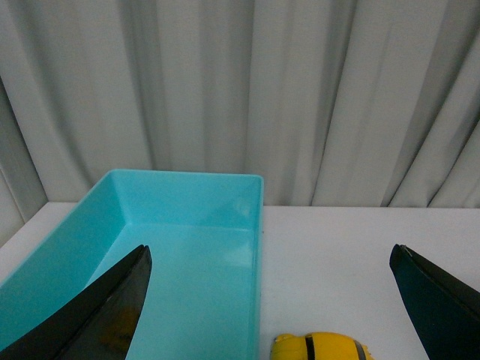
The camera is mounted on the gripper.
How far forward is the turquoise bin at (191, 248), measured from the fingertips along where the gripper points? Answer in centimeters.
approximately 27.2cm
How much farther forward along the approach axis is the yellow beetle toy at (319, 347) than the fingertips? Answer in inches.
approximately 3.6in
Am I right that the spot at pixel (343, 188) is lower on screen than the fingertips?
no
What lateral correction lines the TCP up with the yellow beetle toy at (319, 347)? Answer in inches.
right: 2.6in
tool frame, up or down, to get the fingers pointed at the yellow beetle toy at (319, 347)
down
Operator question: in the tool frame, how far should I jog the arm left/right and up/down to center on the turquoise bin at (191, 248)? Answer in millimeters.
left: 82mm, down: 246mm
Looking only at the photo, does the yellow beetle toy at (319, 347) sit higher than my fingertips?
no
